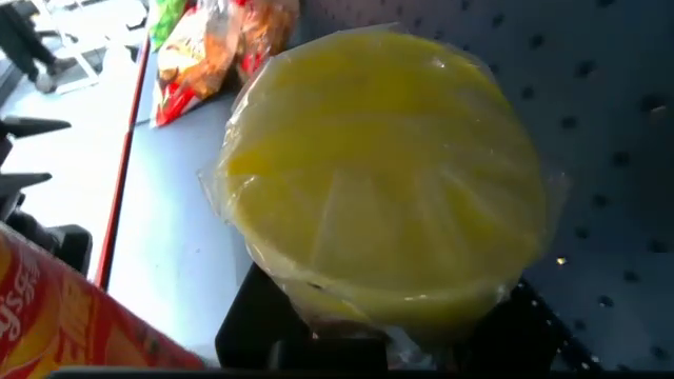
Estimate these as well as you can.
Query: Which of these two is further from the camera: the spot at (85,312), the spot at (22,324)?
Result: spot at (85,312)
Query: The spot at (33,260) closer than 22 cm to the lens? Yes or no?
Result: yes
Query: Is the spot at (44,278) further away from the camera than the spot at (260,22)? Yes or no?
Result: no
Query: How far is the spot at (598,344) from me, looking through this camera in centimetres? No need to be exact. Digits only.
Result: 17
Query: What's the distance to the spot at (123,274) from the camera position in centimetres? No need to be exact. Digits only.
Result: 33
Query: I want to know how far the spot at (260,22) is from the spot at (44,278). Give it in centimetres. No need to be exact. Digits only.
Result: 41
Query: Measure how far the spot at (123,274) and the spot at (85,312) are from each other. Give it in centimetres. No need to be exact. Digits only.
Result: 18
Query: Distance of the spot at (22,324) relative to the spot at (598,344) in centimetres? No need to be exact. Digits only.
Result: 26
